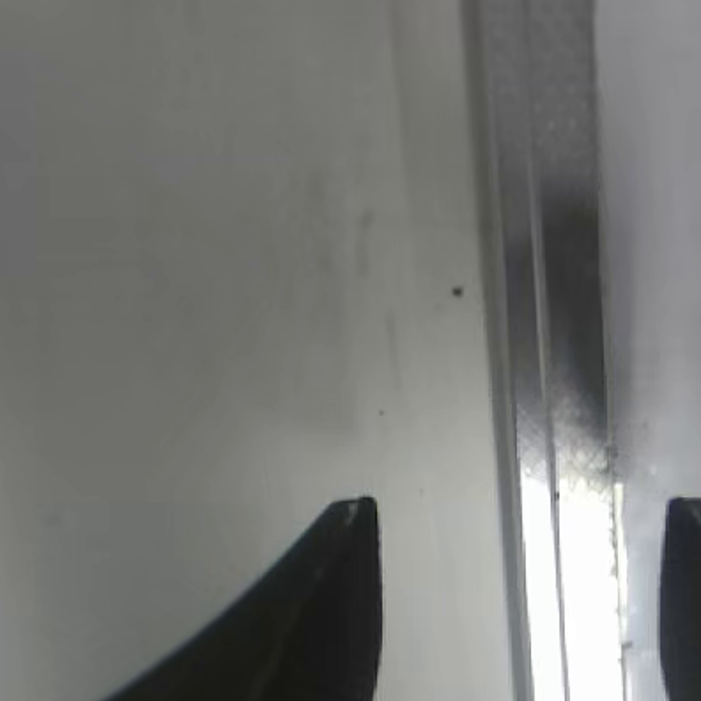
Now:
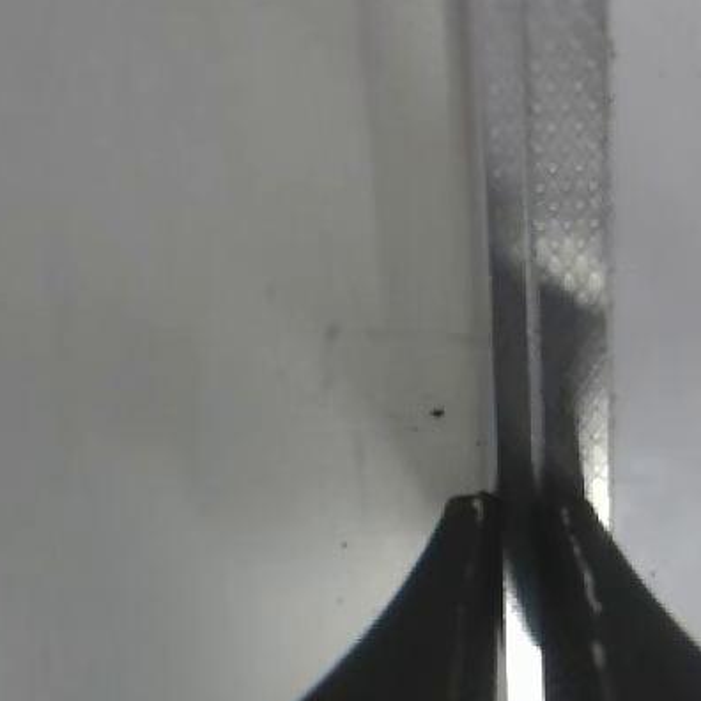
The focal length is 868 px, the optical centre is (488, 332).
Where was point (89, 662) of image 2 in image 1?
[163, 518]
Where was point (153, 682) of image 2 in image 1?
[217, 536]
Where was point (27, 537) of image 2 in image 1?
[113, 404]
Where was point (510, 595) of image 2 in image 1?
[522, 448]
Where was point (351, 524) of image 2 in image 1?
[385, 394]
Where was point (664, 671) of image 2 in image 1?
on the gripper
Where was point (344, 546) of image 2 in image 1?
[379, 413]
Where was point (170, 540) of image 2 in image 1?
[233, 408]
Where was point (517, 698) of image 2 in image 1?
[531, 542]
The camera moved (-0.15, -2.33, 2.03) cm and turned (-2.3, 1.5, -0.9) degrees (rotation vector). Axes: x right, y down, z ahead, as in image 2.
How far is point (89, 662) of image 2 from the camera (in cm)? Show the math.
In image 1: (163, 518)
Lens distortion: small
With the camera's turn undone = (163, 518) rotated by (2.3, -1.5, 0.9) degrees = (137, 478)
Disparity in y = 478 - 662 = -184 px
Pixels from centre = 478 - 332 = 146 px
Depth = (focal length * move down - pixels from centre * move ahead) / disparity = (868 * (-2.33) - 146 * 2.03) / (-184) = (-2022.44 - 296.38) / (-184) = -2318.82 / (-184) = 12.6 cm
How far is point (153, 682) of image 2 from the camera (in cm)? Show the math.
In image 1: (217, 536)
Lens distortion: small
With the camera's turn undone = (217, 536) rotated by (2.3, -1.5, 0.9) degrees = (191, 497)
Disparity in y = 497 - 682 = -185 px
Pixels from centre = 497 - 332 = 165 px
Depth = (focal length * move down - pixels from centre * move ahead) / disparity = (868 * (-2.33) - 165 * 2.03) / (-185) = (-2022.44 - 334.95) / (-185) = -2357.39 / (-185) = 12.7 cm
